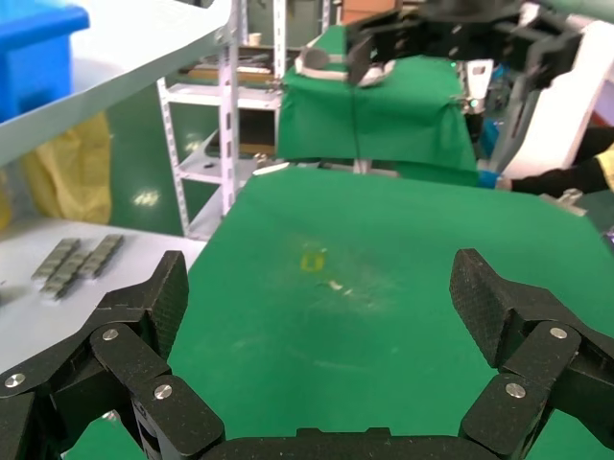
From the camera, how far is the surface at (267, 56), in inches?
63.4 inches, roughly.
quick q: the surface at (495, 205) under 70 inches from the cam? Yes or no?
Yes
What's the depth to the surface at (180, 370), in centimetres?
Depth: 42.2 centimetres.
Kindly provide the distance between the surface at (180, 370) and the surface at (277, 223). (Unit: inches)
I'd say 11.2 inches.
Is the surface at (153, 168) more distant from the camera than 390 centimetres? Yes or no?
No
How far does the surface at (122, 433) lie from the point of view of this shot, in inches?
It's about 14.3 inches away.
